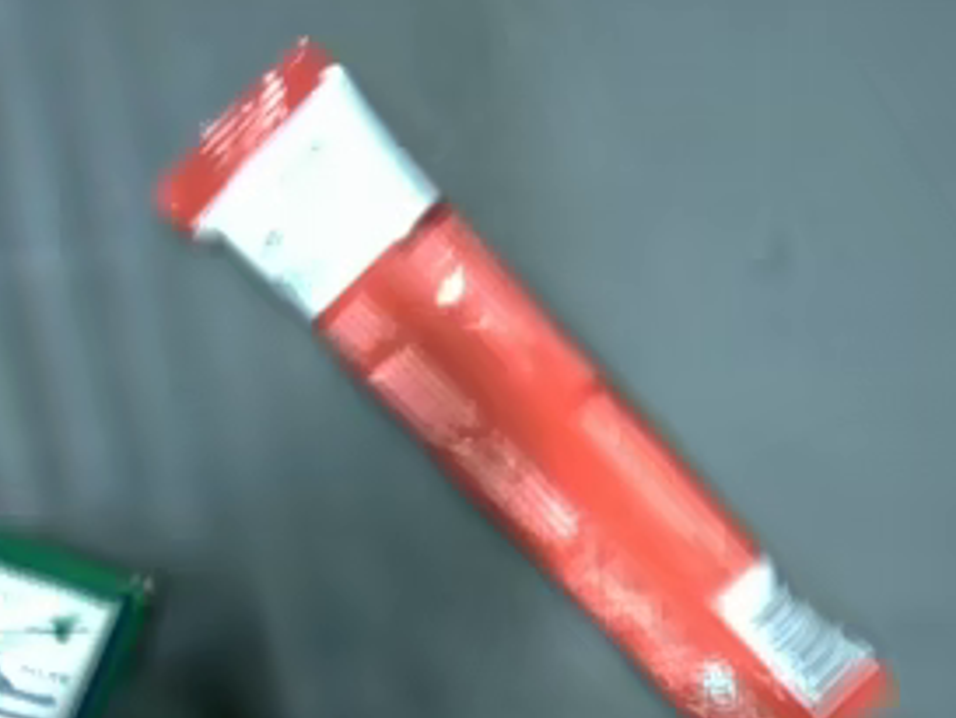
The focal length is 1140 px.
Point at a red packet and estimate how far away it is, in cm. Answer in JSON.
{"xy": [295, 183], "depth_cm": 18.7}
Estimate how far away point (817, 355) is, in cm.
20.7
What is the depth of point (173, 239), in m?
0.186
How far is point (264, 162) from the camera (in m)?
0.186
